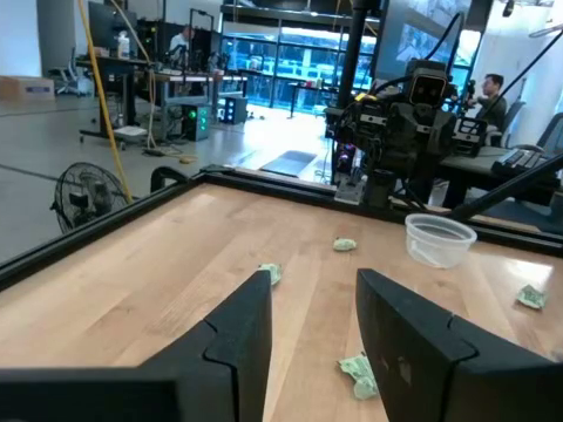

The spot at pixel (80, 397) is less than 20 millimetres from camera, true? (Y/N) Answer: N
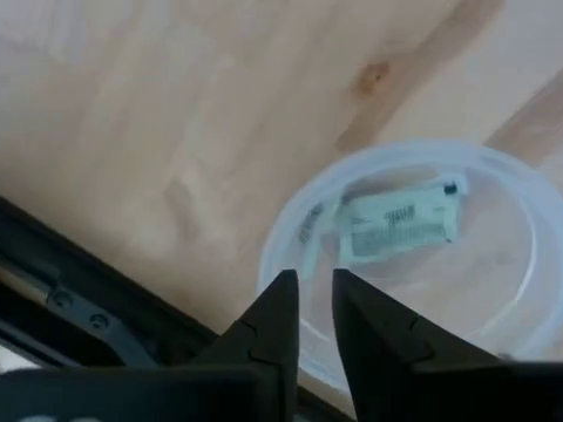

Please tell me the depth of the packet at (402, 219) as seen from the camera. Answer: Somewhere near 169 millimetres.
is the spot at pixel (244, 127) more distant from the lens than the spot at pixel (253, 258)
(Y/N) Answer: N
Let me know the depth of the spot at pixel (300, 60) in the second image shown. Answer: The depth is 153 millimetres.
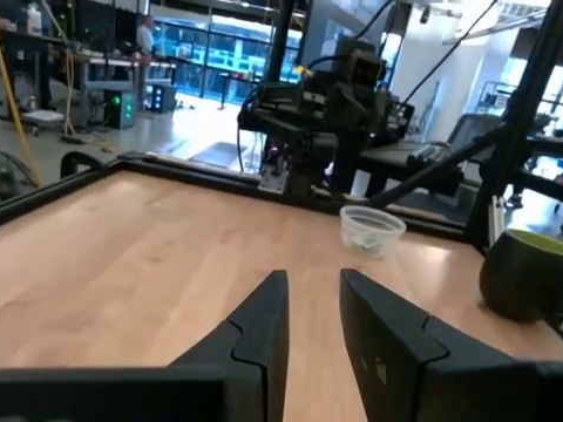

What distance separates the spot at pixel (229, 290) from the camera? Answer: About 431 millimetres.
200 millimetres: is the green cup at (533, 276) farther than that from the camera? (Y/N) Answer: Y
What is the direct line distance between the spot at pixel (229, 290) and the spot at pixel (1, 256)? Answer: Around 254 millimetres, point to point.
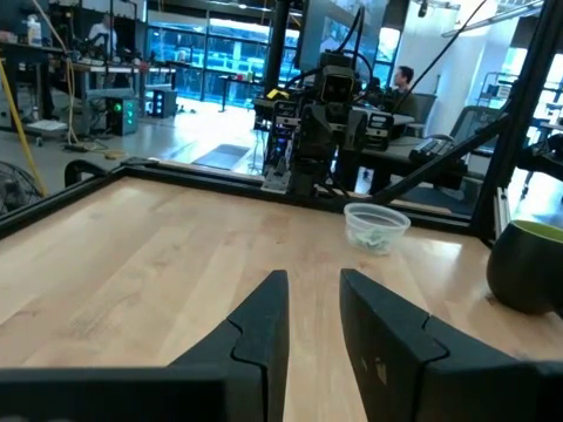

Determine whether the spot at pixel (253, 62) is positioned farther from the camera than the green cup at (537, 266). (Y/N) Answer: Y
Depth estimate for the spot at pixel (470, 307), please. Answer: The depth is 474 millimetres.
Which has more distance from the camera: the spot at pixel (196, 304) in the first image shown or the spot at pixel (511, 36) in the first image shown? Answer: That's the spot at pixel (511, 36) in the first image shown.
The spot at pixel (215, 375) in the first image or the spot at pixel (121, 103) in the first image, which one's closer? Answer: Going with the spot at pixel (215, 375) in the first image.
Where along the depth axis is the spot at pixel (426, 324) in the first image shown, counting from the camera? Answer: Roughly 71 millimetres.
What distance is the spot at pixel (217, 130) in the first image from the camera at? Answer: Looks like 5363 millimetres.
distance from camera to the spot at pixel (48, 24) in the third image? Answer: 4146 millimetres.
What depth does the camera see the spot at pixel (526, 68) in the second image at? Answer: That's 148 millimetres.
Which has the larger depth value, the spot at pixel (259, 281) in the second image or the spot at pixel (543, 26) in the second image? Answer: That would be the spot at pixel (259, 281) in the second image.
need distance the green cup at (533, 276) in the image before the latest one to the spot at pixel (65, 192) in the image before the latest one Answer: Around 678 millimetres, point to point.
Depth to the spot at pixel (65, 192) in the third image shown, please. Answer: Estimated at 601 millimetres.
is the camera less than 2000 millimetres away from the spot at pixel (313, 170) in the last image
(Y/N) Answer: Y
